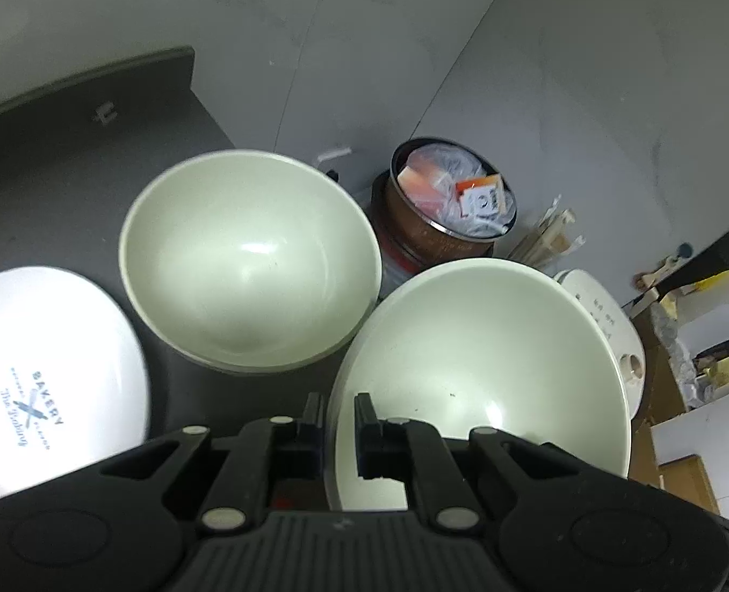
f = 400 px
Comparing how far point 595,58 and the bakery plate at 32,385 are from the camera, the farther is point 595,58.
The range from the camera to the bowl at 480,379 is 21.0cm.
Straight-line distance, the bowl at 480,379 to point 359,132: 62.5cm.
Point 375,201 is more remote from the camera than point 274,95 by 16.3cm.
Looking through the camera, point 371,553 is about 5.1cm away.
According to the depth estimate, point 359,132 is 71.9cm from the camera.
